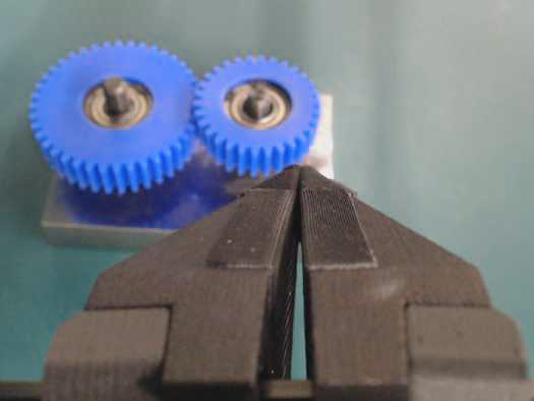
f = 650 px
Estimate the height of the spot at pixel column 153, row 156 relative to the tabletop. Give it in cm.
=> 6.3
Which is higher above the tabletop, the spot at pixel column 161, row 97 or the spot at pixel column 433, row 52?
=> spot at pixel column 161, row 97
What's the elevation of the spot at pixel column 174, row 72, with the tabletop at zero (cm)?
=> 6.1
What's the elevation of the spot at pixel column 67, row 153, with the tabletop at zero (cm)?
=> 6.3
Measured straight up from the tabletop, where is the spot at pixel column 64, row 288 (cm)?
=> 0.0
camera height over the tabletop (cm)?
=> 31.8
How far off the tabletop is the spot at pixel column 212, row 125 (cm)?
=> 7.0
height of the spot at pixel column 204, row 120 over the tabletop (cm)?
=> 7.0
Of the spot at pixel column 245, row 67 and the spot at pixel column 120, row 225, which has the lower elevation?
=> spot at pixel column 120, row 225
